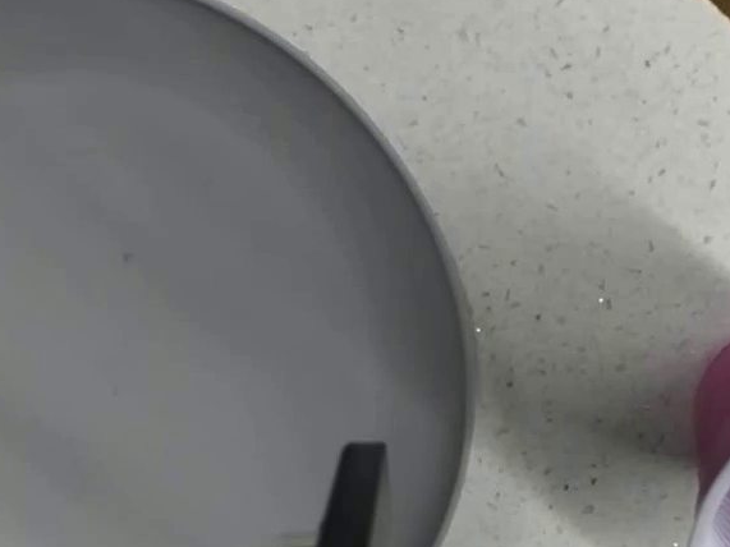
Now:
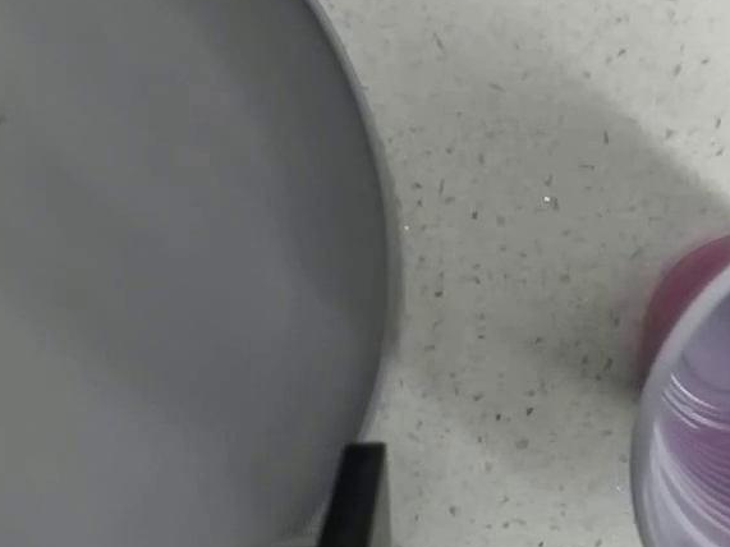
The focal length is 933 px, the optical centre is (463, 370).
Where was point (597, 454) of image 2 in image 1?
[655, 516]
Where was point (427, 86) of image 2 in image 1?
[491, 209]
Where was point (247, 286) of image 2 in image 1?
[343, 386]
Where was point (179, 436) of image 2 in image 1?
[290, 513]
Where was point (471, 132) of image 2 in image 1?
[531, 246]
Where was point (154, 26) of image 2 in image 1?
[253, 172]
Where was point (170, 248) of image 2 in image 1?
[275, 357]
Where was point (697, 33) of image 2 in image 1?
[728, 153]
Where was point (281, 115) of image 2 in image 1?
[366, 242]
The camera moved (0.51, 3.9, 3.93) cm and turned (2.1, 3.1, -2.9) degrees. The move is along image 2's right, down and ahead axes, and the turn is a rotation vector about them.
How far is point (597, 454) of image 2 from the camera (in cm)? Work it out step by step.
Same point in image 1: (655, 516)
Lens distortion: small
Without the rotation = (655, 516) rotated by (-2.1, -3.1, 2.9) degrees = (596, 558)
Disparity in y = 558 − 454 = 104 px
Pixels from centre = 558 − 370 = 188 px
Depth = (focal length × move down − pixels from centre × move ahead) ÷ disparity = (933 × 3.9 − 188 × 3.93) ÷ 104 = (3638.7 − 738.84) ÷ 104 = 2899.86 ÷ 104 = 27.9 cm
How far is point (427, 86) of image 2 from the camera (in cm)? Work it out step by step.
Same point in image 1: (491, 209)
Lens distortion: small
Without the rotation = (491, 209) rotated by (-2.1, -3.1, 2.9) degrees = (448, 244)
Disparity in y = 244 − 86 = 158 px
Pixels from centre = 244 − 370 = -126 px
Depth = (focal length × move down − pixels from centre × move ahead) ÷ disparity = (933 × 3.9 − (-126) × 3.93) ÷ 158 = (3638.7 − (-495.18)) ÷ 158 = 4133.88 ÷ 158 = 26.2 cm
